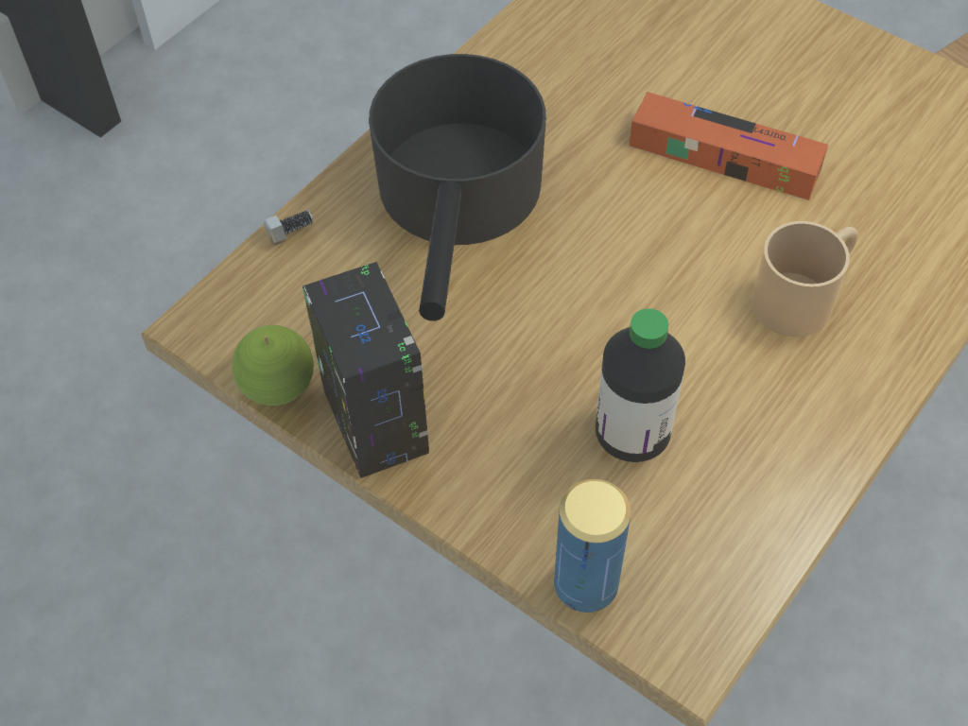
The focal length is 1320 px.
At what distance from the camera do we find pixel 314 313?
3.458ft

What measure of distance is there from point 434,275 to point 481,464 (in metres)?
0.171

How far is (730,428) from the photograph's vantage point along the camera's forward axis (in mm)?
1170

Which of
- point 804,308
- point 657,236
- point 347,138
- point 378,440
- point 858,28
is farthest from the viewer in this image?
point 347,138

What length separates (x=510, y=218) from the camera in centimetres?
128.6

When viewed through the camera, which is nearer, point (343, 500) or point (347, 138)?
point (343, 500)

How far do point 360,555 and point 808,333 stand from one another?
1.056m

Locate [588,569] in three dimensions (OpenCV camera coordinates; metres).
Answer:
(0.079, 0.157, 1.002)

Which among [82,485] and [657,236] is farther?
[82,485]

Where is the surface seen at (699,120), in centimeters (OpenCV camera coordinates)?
(21.8, -24.5, 133.3)

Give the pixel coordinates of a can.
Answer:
(591,544)

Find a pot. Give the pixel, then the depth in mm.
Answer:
(457,140), 1367 mm

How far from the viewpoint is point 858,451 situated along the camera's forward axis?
1155mm

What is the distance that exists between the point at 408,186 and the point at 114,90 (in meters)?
1.654

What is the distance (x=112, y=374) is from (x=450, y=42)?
1016 millimetres

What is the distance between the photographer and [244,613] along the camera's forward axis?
2.038 metres

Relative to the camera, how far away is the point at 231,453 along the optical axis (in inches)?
86.69

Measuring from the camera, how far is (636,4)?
1.489 m

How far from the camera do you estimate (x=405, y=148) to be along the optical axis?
1.361 metres
